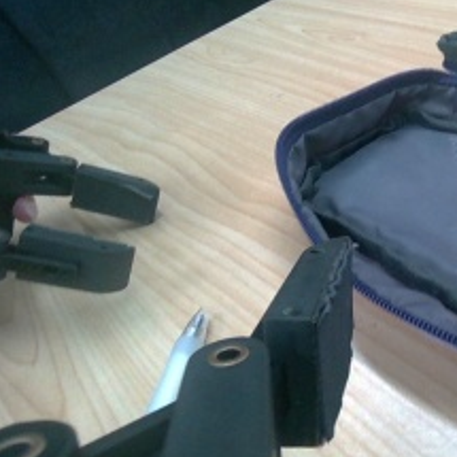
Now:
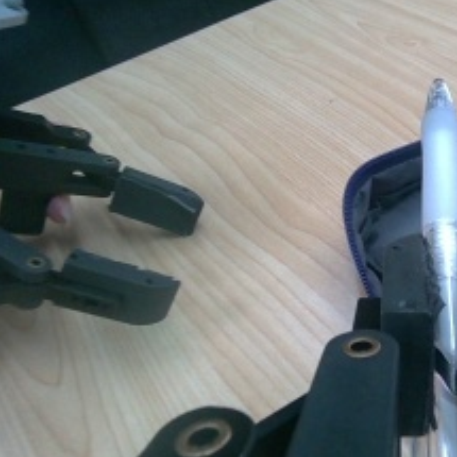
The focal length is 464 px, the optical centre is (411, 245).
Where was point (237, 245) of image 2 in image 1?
[196, 224]
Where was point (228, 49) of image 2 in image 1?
[184, 71]
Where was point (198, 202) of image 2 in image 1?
[154, 189]
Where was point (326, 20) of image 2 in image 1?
[273, 32]
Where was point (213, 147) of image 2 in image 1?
[172, 150]
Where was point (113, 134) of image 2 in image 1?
[82, 155]
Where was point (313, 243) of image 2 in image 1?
[265, 211]
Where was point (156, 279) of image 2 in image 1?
[111, 246]
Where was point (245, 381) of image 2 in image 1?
[206, 331]
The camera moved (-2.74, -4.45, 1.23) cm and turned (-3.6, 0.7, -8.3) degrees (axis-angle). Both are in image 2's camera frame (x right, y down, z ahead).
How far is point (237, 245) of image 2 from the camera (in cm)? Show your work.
Match in image 1: (196, 224)
Lens distortion: small
Corrected for the turn = (196, 224) rotated by (3.6, -0.7, 8.3) degrees = (195, 163)
Shift in y = 163 - 245 = -82 px
Pixels from centre = 163 - 245 = -82 px
Depth = (focal length × move down - pixels from centre × move ahead) / shift = (464 × (-4.45) - (-82) × 1.23) / (-82) = (-2064.8 - (-100.86)) / (-82) = -1963.94 / (-82) = 24.0 cm
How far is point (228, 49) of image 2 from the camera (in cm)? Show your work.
Match in image 1: (184, 71)
Lens distortion: small
Corrected for the turn = (184, 71) rotated by (3.6, -0.7, 8.3) degrees = (201, 3)
Shift in y = 3 - 49 = -46 px
Pixels from centre = 3 - 245 = -242 px
Depth = (focal length × move down - pixels from centre × move ahead) / shift = (464 × (-4.45) - (-242) × 1.23) / (-46) = (-2064.8 - (-297.66)) / (-46) = -1767.14 / (-46) = 38.4 cm
